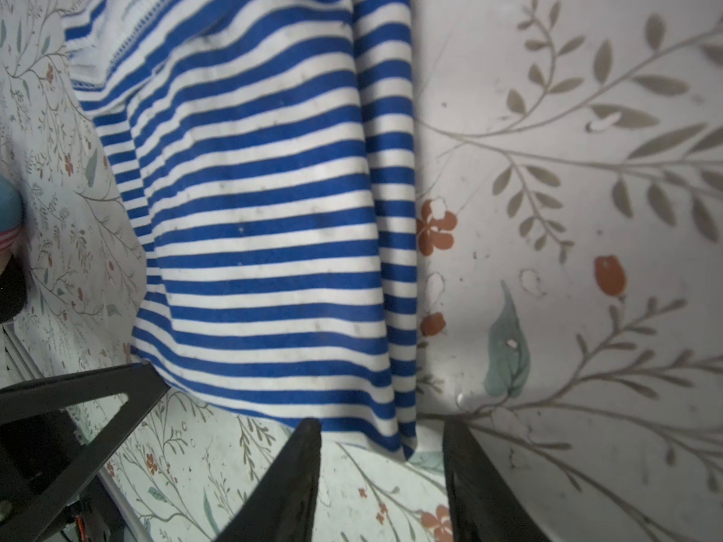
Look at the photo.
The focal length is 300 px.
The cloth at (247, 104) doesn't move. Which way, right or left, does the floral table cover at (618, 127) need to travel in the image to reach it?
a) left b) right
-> a
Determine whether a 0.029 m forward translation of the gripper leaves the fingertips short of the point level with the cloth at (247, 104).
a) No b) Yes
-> b
